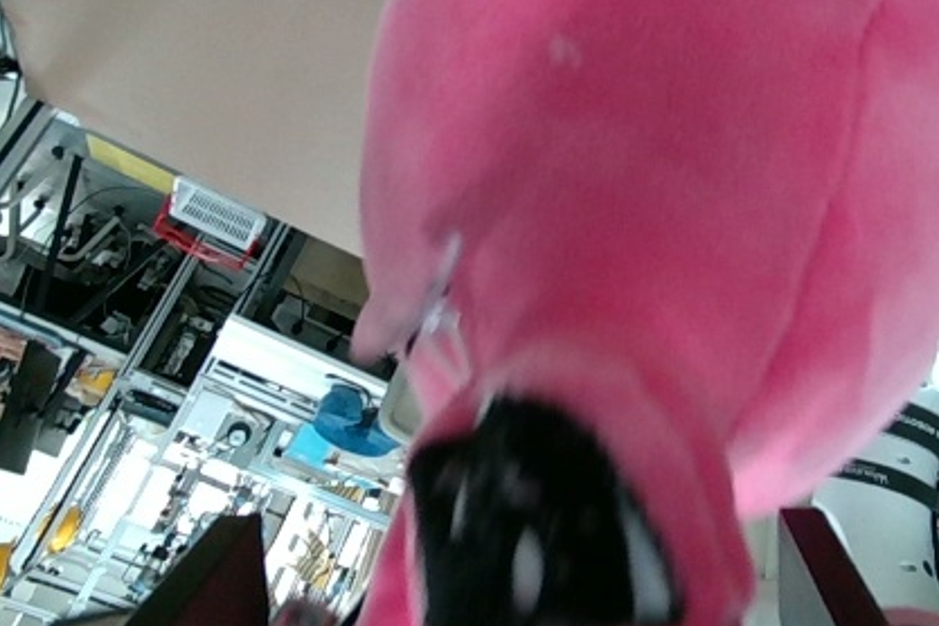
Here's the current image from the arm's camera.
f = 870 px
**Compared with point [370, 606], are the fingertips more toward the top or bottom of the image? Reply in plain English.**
The fingertips are closer to the top edge than point [370, 606].

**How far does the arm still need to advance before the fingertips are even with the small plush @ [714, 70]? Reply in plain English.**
In the gripper's forward direction, the gap from the tips to the small plush @ [714, 70] measures 30 millimeters.

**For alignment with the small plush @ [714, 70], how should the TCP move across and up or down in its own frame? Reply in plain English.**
To line the gripper up with the small plush @ [714, 70] in its own frame, it should move 39 millimeters right and 86 millimeters up.

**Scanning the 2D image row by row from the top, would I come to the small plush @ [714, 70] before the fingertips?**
Yes.

